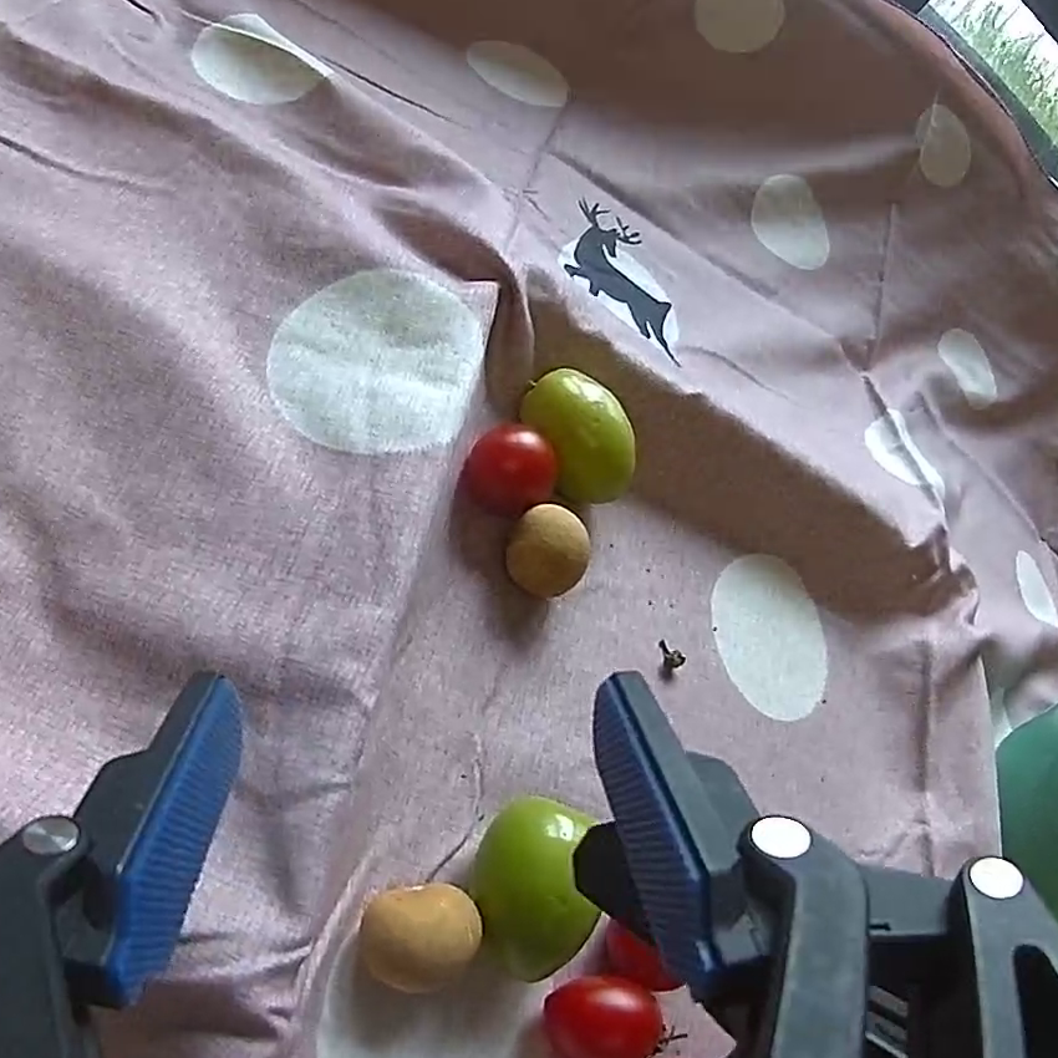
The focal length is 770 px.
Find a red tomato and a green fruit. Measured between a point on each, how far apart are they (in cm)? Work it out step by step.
Red tomato: pixel (603, 1021), depth ≈ 14.8 cm
Green fruit: pixel (568, 408), depth ≈ 24.1 cm
Difference across the image ≈ 15.4 cm
Depth difference = 24.1 − 14.8 = 9.3 cm
Distance = √(difference across the image² + depth difference²) = √(15.4² + 9.3²) = 18.0 cm
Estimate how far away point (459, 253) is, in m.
0.257
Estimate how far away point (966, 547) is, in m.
0.384
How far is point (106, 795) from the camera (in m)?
0.085
